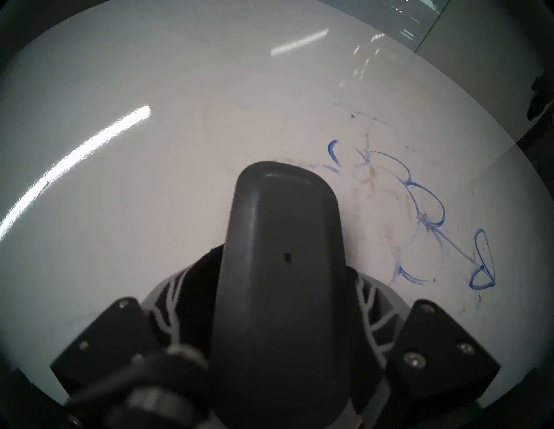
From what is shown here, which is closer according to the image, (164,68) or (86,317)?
(86,317)

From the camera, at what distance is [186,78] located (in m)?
0.173

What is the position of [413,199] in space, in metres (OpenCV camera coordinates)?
(0.120, -0.011, 0.175)

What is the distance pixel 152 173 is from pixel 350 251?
131mm

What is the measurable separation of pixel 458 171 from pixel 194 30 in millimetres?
374

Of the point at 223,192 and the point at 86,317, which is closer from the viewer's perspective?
the point at 86,317

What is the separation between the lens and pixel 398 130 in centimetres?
22.9

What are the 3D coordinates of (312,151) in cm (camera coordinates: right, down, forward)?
(3.0, -5.0, 16.9)

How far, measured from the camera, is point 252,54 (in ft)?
0.737

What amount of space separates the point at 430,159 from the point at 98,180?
0.301m

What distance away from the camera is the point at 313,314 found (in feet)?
0.267

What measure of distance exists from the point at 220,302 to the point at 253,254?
0.022m

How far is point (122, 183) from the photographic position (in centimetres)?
11.3

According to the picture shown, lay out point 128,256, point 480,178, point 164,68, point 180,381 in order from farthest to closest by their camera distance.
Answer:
point 480,178, point 164,68, point 128,256, point 180,381

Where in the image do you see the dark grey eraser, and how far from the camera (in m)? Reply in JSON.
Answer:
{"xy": [281, 269], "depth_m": 0.085}

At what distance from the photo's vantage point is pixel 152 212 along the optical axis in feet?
0.361

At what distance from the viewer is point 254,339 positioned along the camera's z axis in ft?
0.233

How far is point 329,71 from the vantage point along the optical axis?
0.834ft
